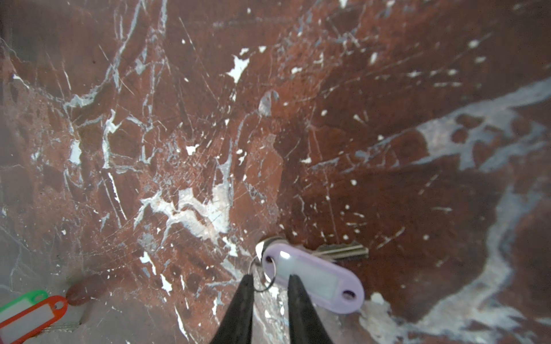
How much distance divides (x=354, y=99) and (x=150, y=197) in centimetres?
13.4

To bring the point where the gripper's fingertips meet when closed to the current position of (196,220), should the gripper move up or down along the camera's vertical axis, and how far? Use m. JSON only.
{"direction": "up", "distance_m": 0.023}

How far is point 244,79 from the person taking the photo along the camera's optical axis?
0.10 metres

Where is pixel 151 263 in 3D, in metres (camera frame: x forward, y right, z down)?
(0.141, -0.085, 0.062)

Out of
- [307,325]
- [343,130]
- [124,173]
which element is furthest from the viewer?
[124,173]

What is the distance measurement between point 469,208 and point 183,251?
0.15 metres

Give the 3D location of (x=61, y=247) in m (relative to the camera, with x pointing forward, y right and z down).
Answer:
(0.186, -0.199, 0.066)

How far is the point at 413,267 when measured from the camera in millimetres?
80

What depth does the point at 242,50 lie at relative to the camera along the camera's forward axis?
3.74 inches

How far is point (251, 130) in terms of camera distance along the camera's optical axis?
99 millimetres

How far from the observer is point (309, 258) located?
0.297ft

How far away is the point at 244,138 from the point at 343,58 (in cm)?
5.5

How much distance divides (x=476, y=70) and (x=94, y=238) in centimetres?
25.4

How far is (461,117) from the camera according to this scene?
69 millimetres

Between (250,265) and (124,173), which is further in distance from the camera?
(124,173)

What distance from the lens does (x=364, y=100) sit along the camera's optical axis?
79mm

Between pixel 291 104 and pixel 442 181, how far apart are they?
0.07m

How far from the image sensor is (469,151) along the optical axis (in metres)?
0.07

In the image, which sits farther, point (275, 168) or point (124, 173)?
point (124, 173)

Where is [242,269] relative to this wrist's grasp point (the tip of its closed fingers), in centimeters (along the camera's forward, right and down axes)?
(1.8, -1.4, 0.1)

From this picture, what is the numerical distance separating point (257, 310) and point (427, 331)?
80 millimetres

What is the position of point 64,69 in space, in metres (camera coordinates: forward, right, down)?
(0.148, -0.156, -0.075)

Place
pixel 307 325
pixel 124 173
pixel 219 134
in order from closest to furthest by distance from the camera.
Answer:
pixel 307 325 → pixel 219 134 → pixel 124 173

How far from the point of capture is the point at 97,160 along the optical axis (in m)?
0.15

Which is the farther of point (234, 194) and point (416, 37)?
point (234, 194)

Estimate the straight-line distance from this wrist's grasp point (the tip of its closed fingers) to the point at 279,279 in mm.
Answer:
7

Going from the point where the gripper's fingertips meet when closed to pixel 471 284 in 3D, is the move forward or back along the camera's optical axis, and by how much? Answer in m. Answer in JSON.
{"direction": "back", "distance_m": 0.020}
